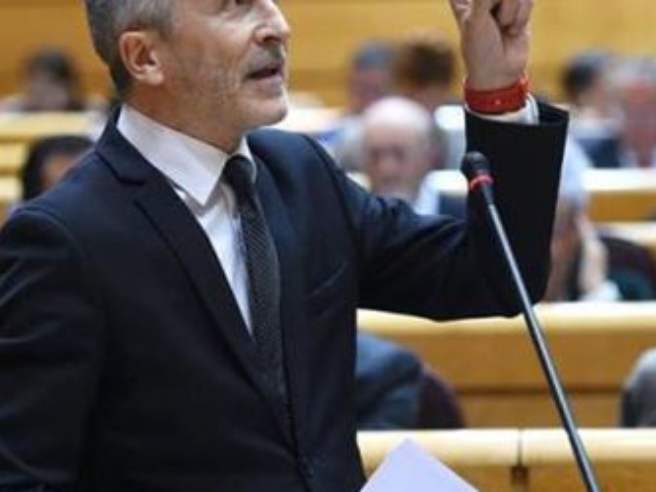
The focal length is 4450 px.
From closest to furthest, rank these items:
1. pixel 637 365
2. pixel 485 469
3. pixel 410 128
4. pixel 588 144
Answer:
pixel 485 469
pixel 637 365
pixel 410 128
pixel 588 144

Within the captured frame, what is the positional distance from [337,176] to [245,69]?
428 millimetres

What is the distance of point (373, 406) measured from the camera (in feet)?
27.3

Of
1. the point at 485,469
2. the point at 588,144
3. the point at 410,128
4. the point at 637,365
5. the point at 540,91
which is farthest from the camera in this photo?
the point at 540,91

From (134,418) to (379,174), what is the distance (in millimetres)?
8139

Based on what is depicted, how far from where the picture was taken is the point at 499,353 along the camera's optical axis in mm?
9448

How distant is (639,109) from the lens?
16.3 metres

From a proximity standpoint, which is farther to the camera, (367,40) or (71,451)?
(367,40)

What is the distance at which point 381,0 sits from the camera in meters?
22.8

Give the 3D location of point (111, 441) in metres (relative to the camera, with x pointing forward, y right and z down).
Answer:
(4.30, -0.21, 0.19)

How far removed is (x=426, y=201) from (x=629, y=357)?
2734 millimetres

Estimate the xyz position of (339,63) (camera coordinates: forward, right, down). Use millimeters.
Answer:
(22761, 60, -932)

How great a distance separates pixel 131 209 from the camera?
14.3 feet

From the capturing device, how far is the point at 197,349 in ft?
14.1

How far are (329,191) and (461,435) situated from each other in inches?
63.5

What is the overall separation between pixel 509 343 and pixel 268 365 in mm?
5065

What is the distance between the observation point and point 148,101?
176 inches

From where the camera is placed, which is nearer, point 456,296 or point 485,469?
point 456,296

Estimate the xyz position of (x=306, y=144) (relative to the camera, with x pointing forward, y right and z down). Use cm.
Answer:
(477, -2, -11)

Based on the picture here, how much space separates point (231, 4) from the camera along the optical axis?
4334mm

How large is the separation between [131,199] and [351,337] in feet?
1.13

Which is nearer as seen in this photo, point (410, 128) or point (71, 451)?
point (71, 451)

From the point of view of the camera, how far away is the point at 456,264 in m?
4.65
